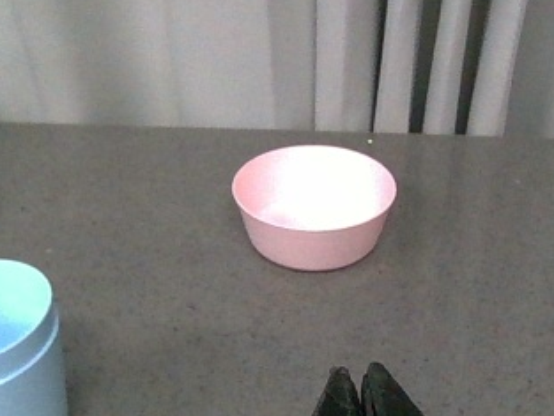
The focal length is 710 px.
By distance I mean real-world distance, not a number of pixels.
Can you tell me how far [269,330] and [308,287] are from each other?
52 millimetres

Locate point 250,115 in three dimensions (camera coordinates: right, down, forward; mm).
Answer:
(-27, -93, 723)

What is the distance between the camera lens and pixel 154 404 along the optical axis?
1.333 feet

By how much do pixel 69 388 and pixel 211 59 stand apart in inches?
14.77

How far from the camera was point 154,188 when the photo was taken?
2.064 feet

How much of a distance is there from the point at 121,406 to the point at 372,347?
15.7 centimetres

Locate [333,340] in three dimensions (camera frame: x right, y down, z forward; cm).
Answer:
(3.6, 8.5, 44.9)

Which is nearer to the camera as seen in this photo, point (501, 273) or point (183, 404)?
point (183, 404)

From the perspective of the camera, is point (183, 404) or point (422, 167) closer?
point (183, 404)

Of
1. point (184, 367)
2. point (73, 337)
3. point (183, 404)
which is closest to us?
point (183, 404)

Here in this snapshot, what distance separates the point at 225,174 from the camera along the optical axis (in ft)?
2.135

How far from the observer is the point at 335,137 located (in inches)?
27.91

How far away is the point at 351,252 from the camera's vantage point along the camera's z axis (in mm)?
503

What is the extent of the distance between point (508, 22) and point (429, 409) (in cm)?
37.8

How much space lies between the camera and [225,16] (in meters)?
0.664

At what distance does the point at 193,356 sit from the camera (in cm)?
44.1

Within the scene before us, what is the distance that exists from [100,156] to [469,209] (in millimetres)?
351

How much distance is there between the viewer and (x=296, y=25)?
2.165ft

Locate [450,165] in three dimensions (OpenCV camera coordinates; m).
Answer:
(0.163, -0.040, 0.658)

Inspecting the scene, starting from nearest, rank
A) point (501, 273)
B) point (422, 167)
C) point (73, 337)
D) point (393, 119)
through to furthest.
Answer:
point (73, 337), point (501, 273), point (422, 167), point (393, 119)

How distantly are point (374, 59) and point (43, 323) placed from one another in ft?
1.469

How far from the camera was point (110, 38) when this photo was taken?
2.279 feet
